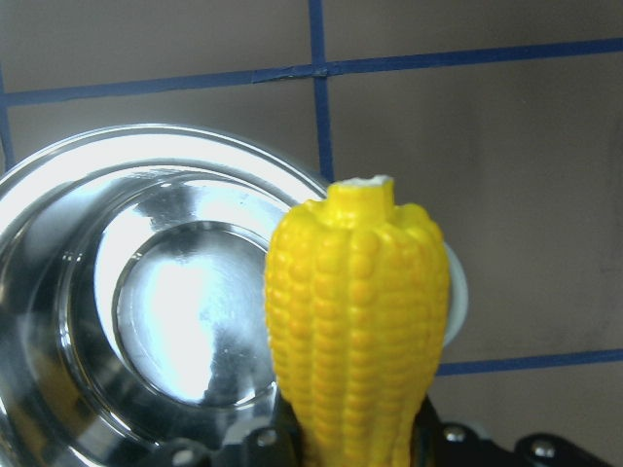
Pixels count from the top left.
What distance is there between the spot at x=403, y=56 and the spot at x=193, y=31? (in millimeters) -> 157mm
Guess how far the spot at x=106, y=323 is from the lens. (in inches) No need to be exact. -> 12in
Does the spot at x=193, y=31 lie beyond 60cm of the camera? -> no
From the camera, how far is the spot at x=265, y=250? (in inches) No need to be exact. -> 12in
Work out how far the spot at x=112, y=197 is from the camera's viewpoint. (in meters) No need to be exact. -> 0.26m
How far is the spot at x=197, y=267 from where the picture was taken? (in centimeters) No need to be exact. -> 31cm
